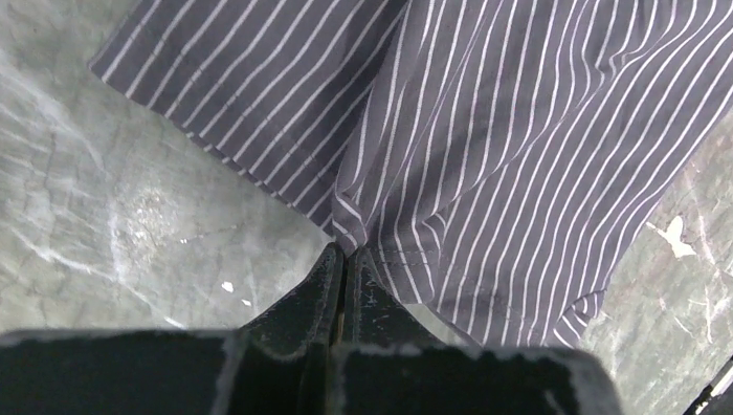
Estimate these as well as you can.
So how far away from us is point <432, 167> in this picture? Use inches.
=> 6.6 in
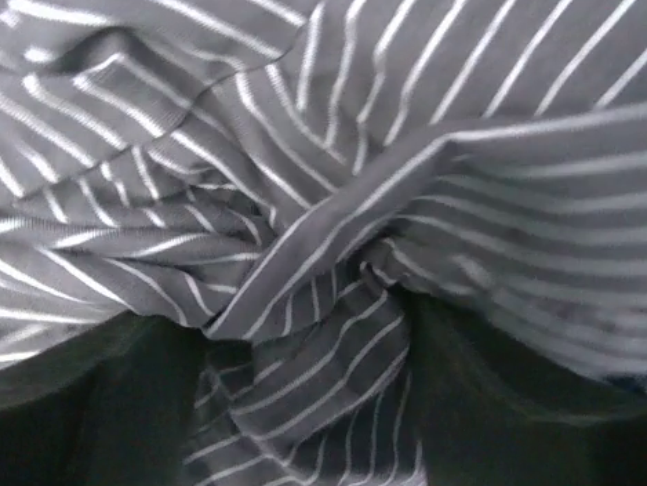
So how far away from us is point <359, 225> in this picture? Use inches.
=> 4.0 in
